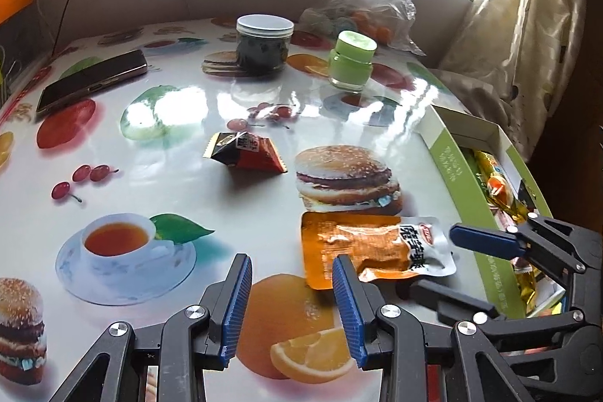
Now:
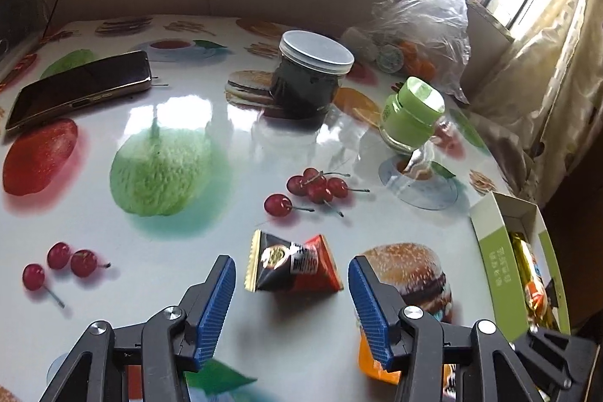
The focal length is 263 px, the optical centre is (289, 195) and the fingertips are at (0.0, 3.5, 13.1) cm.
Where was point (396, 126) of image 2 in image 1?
[338, 70]
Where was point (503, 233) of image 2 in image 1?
[446, 135]
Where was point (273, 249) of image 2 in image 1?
[226, 137]
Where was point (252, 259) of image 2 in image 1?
[210, 145]
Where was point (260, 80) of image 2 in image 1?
[229, 56]
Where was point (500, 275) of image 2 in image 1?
[453, 171]
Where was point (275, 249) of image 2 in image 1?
[227, 137]
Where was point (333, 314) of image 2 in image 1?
[277, 188]
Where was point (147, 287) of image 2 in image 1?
[142, 178]
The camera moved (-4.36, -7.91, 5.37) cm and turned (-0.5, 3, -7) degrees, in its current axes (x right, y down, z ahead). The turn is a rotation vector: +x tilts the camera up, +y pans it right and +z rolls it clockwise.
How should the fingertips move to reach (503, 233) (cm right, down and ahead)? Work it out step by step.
In image 1: (446, 135)
Lens distortion: too large to triangulate
Depth by eye ≈ 18.0 cm
Right of the camera ≈ 19.6 cm
Down from the camera ≈ 3.5 cm
Offset = (right, down, depth) - fingertips = (19.6, 3.5, 18.0) - (0.0, 3.5, 13.1) = (19.6, 0.0, 4.9) cm
Would closing now pinch that exact spot? no
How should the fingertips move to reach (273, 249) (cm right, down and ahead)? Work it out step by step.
In image 1: (226, 137)
Lens distortion: small
Corrected for the turn = (226, 137) rotated by (0.5, -3, 7) degrees = (219, 126)
Shift in y = 126 - 249 = -123 px
Pixels from centre = 126 - 195 = -69 px
Depth = (focal length * move down - pixels from centre * move ahead) / shift = (263 * (-7.91) - (-69) * 5.37) / (-123) = (-2080.33 - (-370.53)) / (-123) = -1709.8 / (-123) = 13.9 cm
Right of the camera = (x - centre x) * depth / focal length = (273 - 289) * 13.9 / 263 = -0.8 cm
Down from the camera = (y - centre y) * depth / focal length = (249 - 195) * 13.9 / 263 = 2.9 cm
Offset = (right, down, depth) - fingertips = (-0.8, 2.9, 13.9) - (0.0, 3.5, 13.1) = (-0.8, -0.6, 0.8) cm
Would closing now pinch that exact spot? maybe
